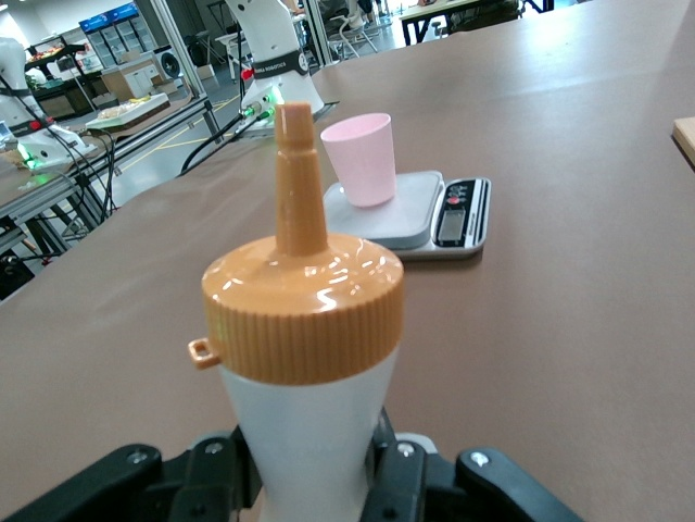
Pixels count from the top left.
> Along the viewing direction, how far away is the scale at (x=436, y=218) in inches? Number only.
17.3
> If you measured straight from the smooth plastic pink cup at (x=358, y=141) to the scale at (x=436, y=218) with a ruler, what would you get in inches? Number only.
4.4
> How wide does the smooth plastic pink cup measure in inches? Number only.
2.6
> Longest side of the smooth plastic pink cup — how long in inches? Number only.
4.1
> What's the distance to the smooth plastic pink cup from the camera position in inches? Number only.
16.3
